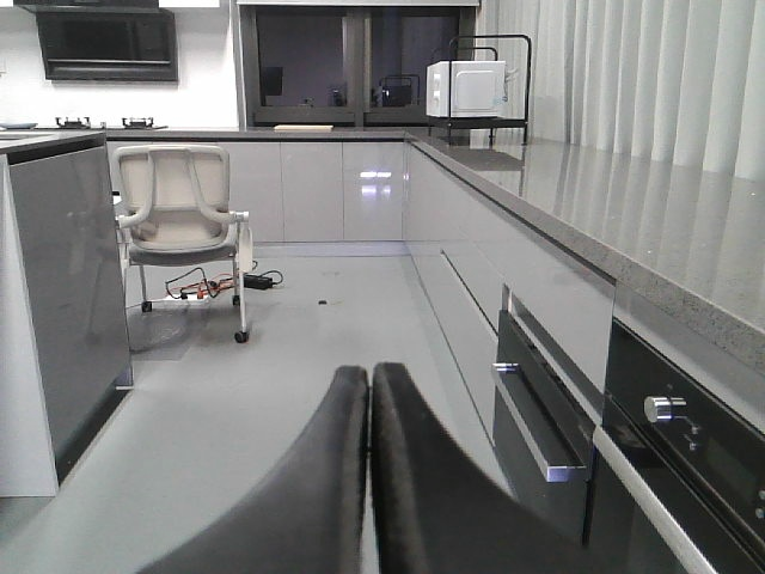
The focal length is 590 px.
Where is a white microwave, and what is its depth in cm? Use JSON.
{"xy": [476, 83], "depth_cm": 268.8}
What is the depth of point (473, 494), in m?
0.074
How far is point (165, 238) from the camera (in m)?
2.469
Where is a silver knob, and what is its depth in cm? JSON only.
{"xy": [660, 409], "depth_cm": 71.1}
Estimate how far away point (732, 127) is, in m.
1.593
